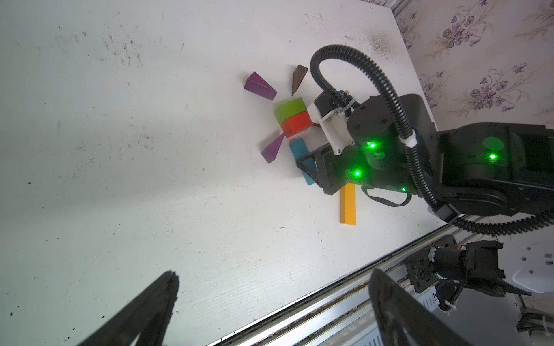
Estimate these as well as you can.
How far from the camera would you say the green block @ <291, 108> is?
A) 15.5 inches B) 28.0 inches C) 8.6 inches D) 4.7 inches
Answer: A)
To aim at the green block @ <291, 108>, where should the TCP go, across and up or down?
A) left: 1.4 inches; up: 0.6 inches B) right: 1.4 inches; up: 0.6 inches
Answer: B)
